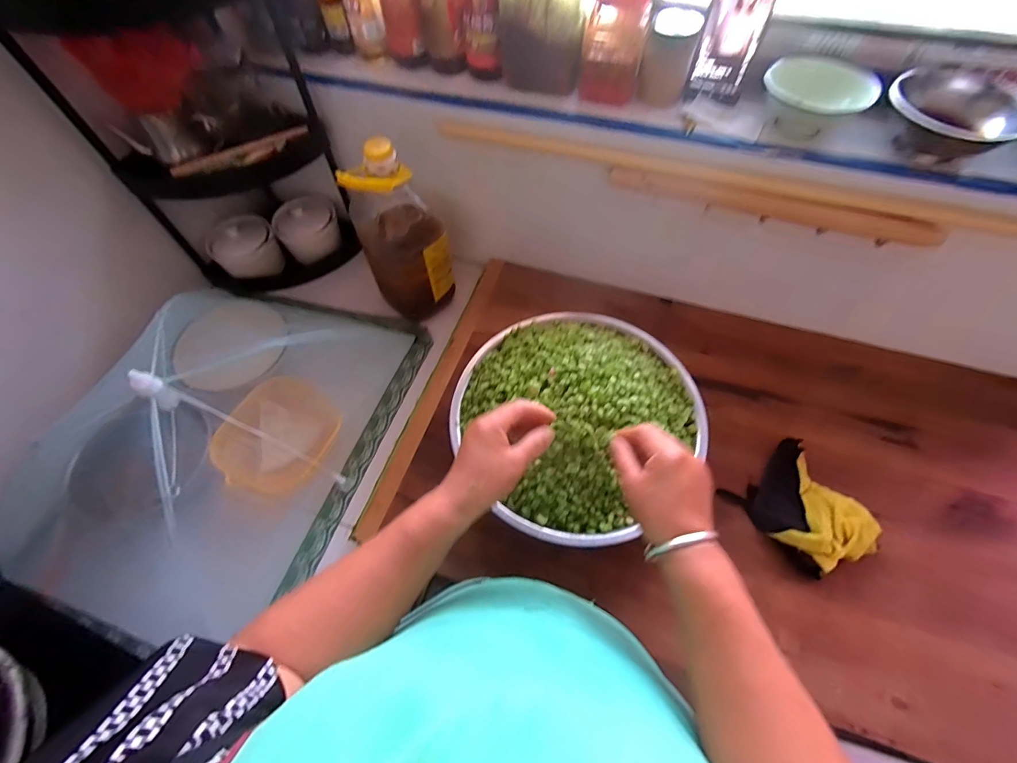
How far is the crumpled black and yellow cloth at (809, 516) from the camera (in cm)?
59.8
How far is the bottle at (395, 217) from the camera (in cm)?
74.2
